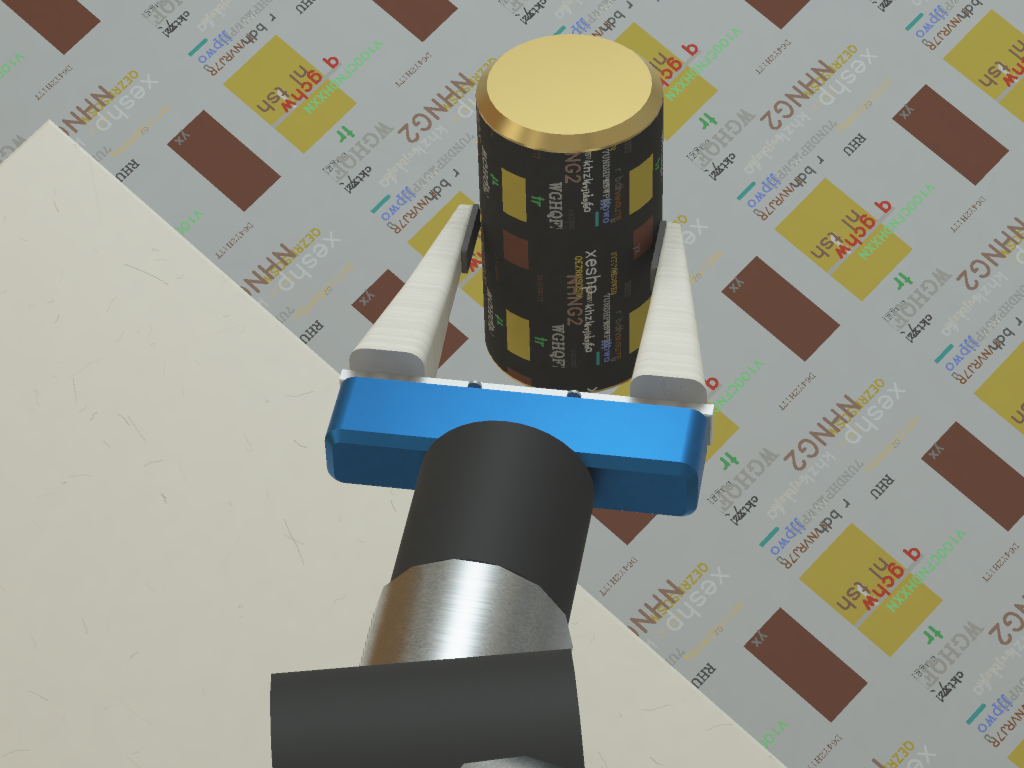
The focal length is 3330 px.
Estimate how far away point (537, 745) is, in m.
0.97
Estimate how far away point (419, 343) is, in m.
1.14
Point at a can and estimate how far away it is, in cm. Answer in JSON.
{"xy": [568, 208], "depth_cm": 116.4}
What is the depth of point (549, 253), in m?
1.18
